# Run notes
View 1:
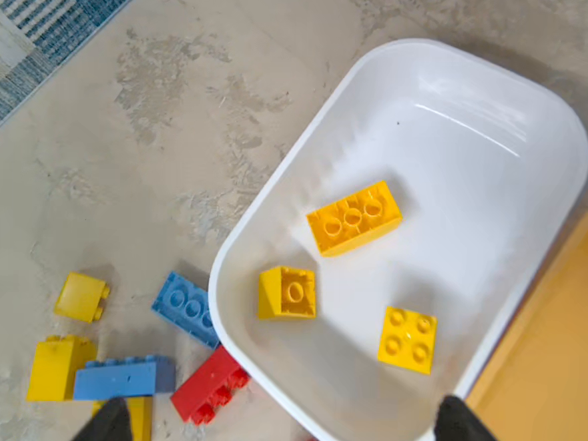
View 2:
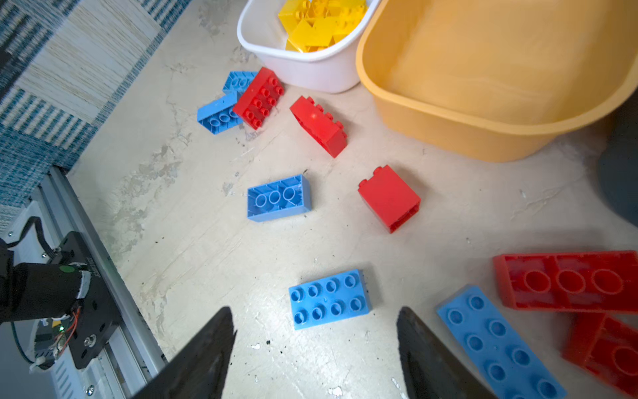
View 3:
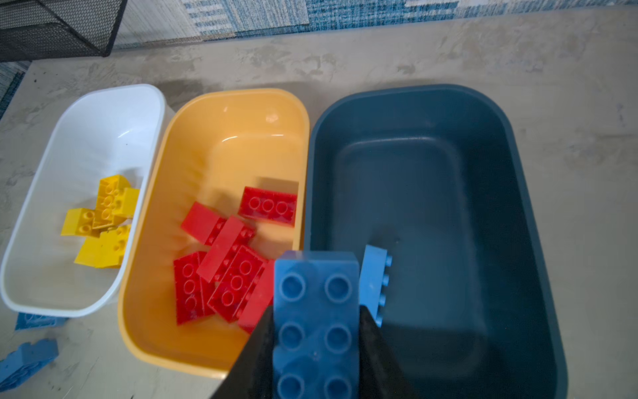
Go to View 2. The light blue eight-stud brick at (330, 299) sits 18.5 cm from the camera.
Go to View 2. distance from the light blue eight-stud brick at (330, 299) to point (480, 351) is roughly 10.3 cm
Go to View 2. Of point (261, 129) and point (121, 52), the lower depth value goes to point (261, 129).
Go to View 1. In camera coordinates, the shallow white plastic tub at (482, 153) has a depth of 35.2 cm.
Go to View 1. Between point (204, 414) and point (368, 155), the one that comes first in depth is point (204, 414).
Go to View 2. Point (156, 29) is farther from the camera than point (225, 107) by 22.1 cm.
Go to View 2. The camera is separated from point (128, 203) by 34.5 cm.
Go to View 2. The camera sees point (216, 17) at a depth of 41.6 cm.
